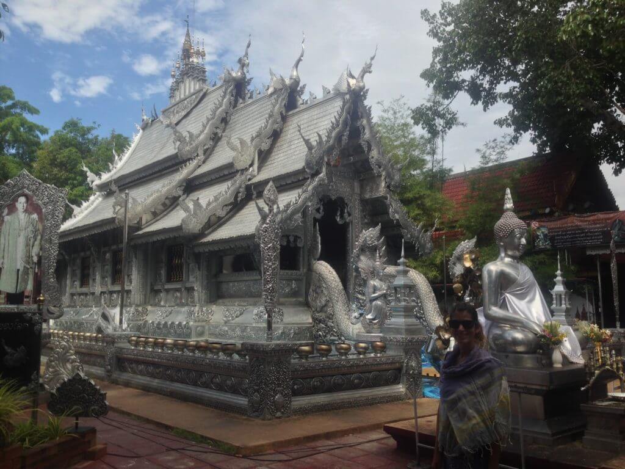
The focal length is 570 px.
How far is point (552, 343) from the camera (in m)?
4.66
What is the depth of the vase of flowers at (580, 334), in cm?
566.0
